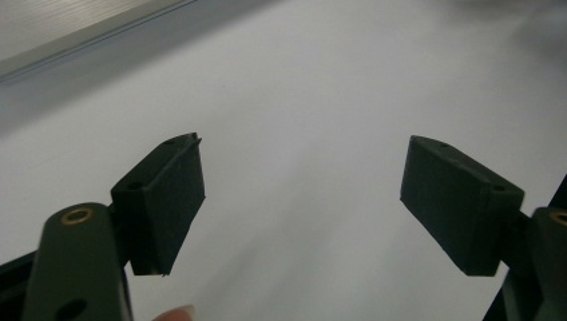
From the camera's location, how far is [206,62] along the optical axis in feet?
0.73

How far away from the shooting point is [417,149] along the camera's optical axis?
0.10 meters

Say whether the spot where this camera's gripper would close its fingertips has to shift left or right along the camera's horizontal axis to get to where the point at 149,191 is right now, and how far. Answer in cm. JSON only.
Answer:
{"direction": "left", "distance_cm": 4.3}

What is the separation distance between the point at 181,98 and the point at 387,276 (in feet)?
0.56

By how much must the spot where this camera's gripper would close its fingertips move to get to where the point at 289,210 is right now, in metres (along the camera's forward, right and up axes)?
(0.057, -0.006, -0.027)

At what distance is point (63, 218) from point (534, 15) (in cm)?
42.6

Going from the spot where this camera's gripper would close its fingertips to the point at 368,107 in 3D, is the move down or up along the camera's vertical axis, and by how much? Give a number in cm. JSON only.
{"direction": "up", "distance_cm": 4.1}

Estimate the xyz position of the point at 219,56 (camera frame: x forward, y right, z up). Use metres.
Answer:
(0.228, -0.050, 0.082)

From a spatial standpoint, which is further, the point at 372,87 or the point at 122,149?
the point at 372,87

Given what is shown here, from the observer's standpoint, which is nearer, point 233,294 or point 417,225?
point 233,294

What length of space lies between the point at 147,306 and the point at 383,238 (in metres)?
0.13

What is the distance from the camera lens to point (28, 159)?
0.17 metres

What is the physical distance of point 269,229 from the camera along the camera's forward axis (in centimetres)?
16.2

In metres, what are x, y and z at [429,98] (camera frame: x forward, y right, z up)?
(0.226, 0.114, 0.049)

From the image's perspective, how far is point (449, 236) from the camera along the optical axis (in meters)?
0.09

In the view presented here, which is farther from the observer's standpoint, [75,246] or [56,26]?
[56,26]

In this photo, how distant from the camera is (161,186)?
0.255 ft

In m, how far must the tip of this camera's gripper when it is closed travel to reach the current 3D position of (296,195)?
0.07

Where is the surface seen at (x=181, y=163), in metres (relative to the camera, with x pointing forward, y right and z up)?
(0.089, -0.032, -0.001)

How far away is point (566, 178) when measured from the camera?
0.20m

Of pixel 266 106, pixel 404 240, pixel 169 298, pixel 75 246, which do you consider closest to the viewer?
pixel 75 246

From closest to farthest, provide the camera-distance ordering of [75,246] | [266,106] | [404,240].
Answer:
[75,246] < [404,240] < [266,106]

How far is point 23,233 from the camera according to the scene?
14.9 cm

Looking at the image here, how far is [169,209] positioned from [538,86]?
1.010 ft

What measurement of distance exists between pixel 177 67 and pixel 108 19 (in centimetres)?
6.7

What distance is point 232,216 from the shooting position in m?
0.16

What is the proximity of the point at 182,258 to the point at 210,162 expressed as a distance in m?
0.06
